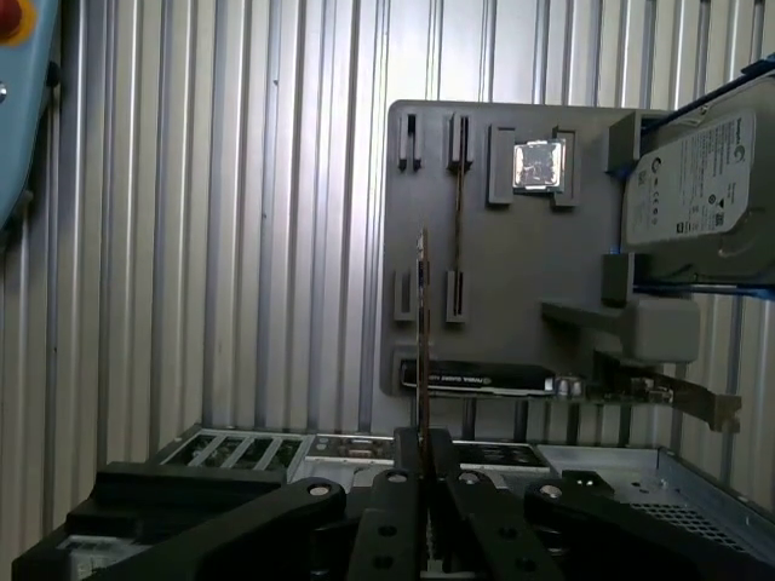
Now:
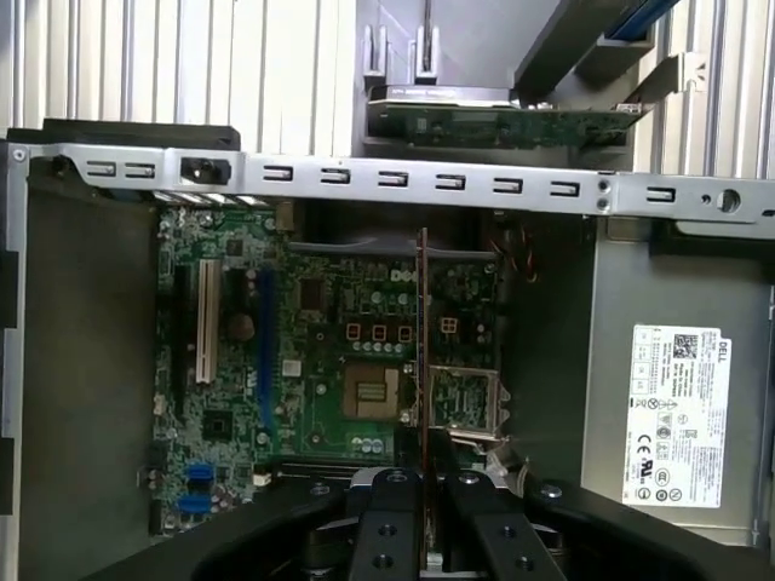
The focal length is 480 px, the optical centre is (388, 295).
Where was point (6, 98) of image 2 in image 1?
[39, 322]
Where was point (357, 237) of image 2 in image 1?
out of view
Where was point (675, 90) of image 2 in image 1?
[710, 425]
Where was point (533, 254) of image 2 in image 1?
hidden
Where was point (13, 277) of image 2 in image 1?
out of view
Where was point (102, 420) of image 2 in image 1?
out of view
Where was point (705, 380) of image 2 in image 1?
out of view
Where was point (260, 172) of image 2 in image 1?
out of view
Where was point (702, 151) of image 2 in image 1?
[724, 374]
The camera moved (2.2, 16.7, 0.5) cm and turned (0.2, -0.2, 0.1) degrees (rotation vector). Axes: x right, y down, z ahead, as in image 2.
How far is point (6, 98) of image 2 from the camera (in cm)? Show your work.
Match in image 1: (39, 322)
Lens distortion: small
Without the rotation = (39, 322) rotated by (-0.2, 0.2, -0.1) degrees = (42, 324)
Shift in y = 324 - 98 = 226 px
Pixels from centre = 324 - 295 = 29 px
Depth = (focal length * move down - pixels from centre * move ahead) / shift = (480 * 16.7 - 29 * 0.5) / 226 = (8016 - 14.5) / 226 = 8001.5 / 226 = 35.4 cm
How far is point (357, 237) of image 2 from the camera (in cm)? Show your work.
Match in image 1: out of view, so can't triangulate
Depth ≈ 20.1 cm
